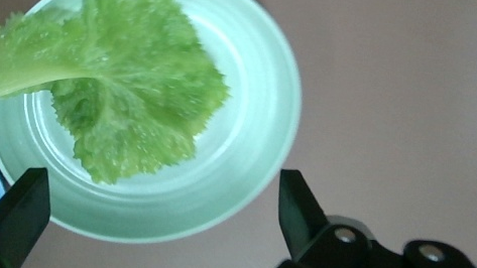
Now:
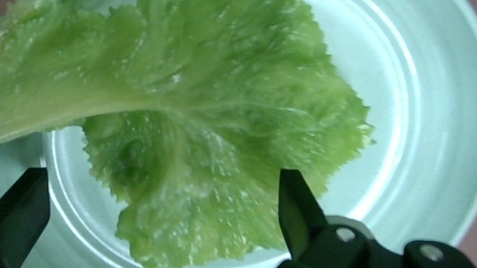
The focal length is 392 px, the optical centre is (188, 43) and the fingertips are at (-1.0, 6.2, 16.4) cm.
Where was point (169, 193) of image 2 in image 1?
[102, 126]
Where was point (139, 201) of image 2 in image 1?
[85, 132]
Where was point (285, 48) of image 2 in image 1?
[172, 41]
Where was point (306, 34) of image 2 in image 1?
[184, 32]
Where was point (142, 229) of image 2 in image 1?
[88, 149]
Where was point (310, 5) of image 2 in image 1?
[186, 14]
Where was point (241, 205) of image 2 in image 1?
[150, 137]
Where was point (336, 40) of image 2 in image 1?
[203, 36]
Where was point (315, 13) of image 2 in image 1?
[189, 19]
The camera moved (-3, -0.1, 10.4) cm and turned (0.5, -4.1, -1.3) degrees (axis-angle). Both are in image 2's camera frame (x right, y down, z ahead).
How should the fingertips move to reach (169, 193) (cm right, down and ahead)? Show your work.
Match in image 1: (102, 126)
Lens distortion: small
With the camera's turn undone = (102, 126) rotated by (-0.5, 4.1, 1.3) degrees = (129, 127)
Disparity in y = 127 − 193 = -66 px
Pixels from centre = 127 − 43 = 84 px
Depth = (focal length × move down − pixels from centre × move ahead) / disparity = (392 × (-0.1) − 84 × 10.4) / (-66) = (-39.2 − 873.6) / (-66) = -912.8 / (-66) = 13.8 cm
Right of the camera = (x − centre x) × depth / focal length = (169 − 188) × 13.8 / 392 = -0.7 cm
Down from the camera = (y − centre y) × depth / focal length = (193 − 43) × 13.8 / 392 = 5.3 cm
Offset = (right, down, depth) − fingertips = (-0.7, 5.3, 13.8) − (-1.0, 6.2, 16.4) = (0.3, -0.9, -2.6) cm
Is that point where the fingertips would close? maybe
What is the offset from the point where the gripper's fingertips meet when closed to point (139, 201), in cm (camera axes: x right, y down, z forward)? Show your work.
Match in image 1: (85, 132)
Lens distortion: small
With the camera's turn undone = (85, 132) rotated by (-0.5, 4.1, 1.3) degrees = (112, 132)
Disparity in y = 132 − 201 = -69 px
Pixels from centre = 132 − 43 = 89 px
Depth = (focal length × move down − pixels from centre × move ahead) / disparity = (392 × (-0.1) − 89 × 10.4) / (-69) = (-39.2 − 925.6) / (-69) = -964.8 / (-69) = 14.0 cm
Right of the camera = (x − centre x) × depth / focal length = (139 − 188) × 14.0 / 392 = -1.8 cm
Down from the camera = (y − centre y) × depth / focal length = (201 − 43) × 14.0 / 392 = 5.6 cm
Offset = (right, down, depth) − fingertips = (-1.8, 5.6, 14.0) − (-1.0, 6.2, 16.4) = (-0.8, -0.6, -2.4) cm
Is that point where the fingertips would close? yes
